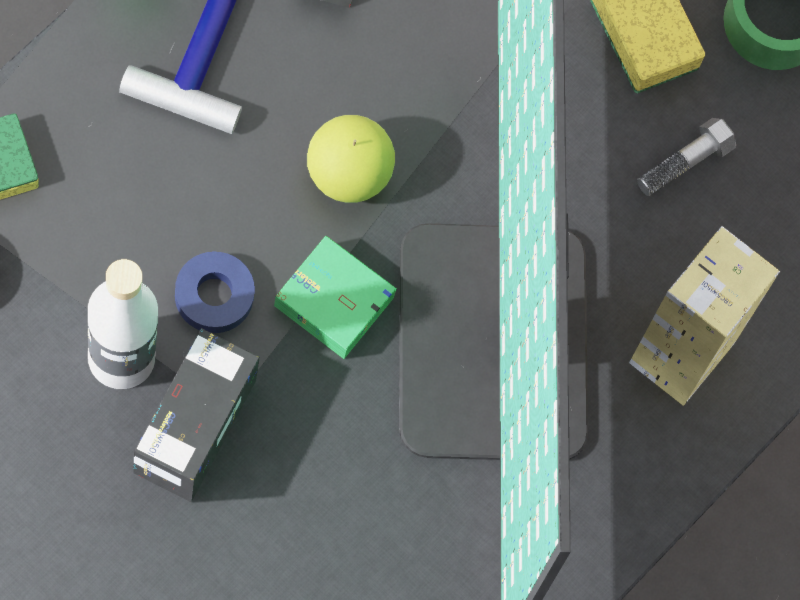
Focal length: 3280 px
> gripper aperture needed for the box seen at (334, 297)? Tell me briefly.
Just about 0.08 m.
> Please work out how wide the roll of tape seen at (220, 271) is. Tell me briefly.
Best guess: 0.07 m.
> Determine the distance from the box seen at (334, 297) to the hammer seen at (190, 76). Tell me briefly.
Looks like 0.25 m.
> What's the depth of the hammer in this frame? Tell me briefly.
3.00 m or so.
